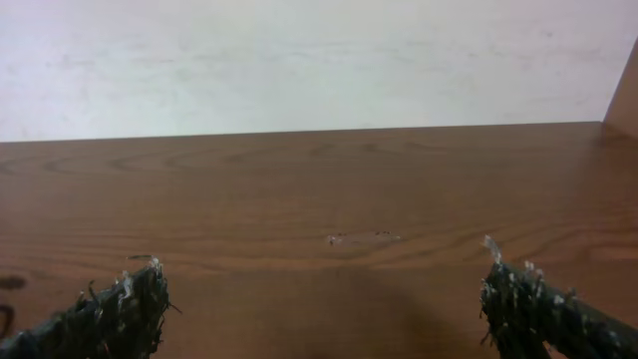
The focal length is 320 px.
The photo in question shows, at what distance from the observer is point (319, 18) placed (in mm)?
525

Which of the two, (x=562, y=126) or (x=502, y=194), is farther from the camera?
(x=562, y=126)

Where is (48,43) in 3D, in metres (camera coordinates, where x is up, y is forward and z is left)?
(0.224, 0.533, 0.446)

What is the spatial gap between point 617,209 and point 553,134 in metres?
0.237

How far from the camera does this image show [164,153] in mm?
558

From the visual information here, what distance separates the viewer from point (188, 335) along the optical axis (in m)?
0.265

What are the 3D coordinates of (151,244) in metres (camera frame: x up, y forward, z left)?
(-0.075, 0.360, 0.184)

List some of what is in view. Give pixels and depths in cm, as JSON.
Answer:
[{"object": "pale wall", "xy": [298, 60], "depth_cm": 55.6}]

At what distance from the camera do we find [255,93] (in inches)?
22.92

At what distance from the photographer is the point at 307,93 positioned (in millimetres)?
584

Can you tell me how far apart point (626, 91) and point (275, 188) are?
0.642 m

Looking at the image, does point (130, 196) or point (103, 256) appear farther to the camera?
point (130, 196)

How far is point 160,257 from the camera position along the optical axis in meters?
0.342

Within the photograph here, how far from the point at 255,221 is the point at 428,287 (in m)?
0.204

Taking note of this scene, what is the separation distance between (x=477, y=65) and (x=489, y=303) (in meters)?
0.584

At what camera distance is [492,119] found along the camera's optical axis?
61.7cm

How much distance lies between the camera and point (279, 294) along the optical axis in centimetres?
29.8

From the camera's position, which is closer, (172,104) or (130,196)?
(130,196)
